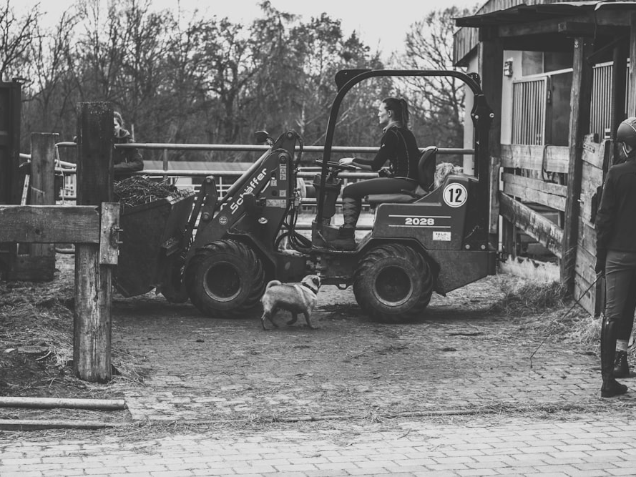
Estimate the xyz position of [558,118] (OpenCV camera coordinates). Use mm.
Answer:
(3292, -1646, 27200)

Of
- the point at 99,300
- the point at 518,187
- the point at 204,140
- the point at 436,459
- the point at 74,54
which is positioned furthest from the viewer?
the point at 204,140

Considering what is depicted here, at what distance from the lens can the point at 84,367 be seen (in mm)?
13566

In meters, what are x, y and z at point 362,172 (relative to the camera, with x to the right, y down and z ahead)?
(0.60, -0.90, 27.02)

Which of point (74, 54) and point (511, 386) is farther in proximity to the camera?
point (74, 54)

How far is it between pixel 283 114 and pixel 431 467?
230 ft

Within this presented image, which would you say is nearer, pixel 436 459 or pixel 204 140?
pixel 436 459

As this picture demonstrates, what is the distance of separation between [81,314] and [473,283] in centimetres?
1279

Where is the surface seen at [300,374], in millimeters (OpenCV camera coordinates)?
(-134, 1017, 14867)

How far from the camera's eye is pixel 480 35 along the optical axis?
81.4 feet

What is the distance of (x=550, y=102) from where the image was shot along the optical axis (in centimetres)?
2652

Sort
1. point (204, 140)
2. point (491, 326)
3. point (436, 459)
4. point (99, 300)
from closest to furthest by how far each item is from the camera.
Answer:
point (436, 459) → point (99, 300) → point (491, 326) → point (204, 140)

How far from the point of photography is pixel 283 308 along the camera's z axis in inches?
737

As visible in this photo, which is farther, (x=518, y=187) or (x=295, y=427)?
(x=518, y=187)

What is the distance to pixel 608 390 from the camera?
533 inches

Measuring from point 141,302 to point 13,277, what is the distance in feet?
6.32

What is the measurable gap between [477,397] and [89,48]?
174ft

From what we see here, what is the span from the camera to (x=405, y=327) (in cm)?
1948

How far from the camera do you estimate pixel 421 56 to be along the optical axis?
79543mm

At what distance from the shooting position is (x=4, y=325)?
16.9 meters

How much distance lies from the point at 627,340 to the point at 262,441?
422 cm

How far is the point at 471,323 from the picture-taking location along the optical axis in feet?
65.9

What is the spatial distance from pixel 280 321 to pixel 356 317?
1168mm
